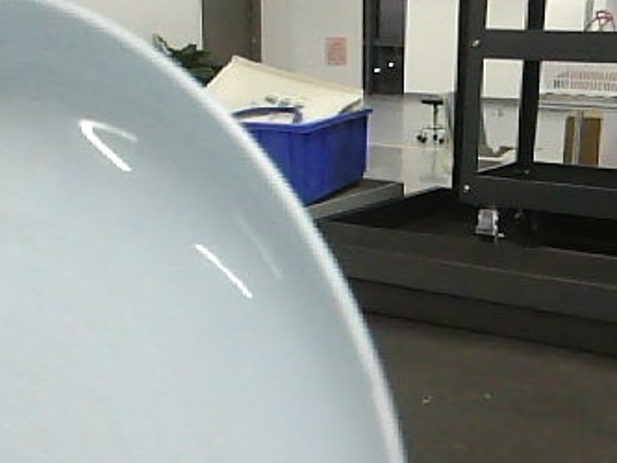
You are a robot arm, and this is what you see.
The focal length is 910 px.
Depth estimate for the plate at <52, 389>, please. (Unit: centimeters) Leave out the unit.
17

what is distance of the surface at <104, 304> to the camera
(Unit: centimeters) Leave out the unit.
17

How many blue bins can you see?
Just one

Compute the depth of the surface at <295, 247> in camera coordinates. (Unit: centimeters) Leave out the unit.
15

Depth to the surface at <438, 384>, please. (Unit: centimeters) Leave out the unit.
91

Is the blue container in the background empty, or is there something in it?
It has things in it, including a large cream-coloured piece sticking out of the top.

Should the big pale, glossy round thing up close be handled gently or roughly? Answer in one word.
Gently

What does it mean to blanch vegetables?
Boil briefly, then chill in ice water

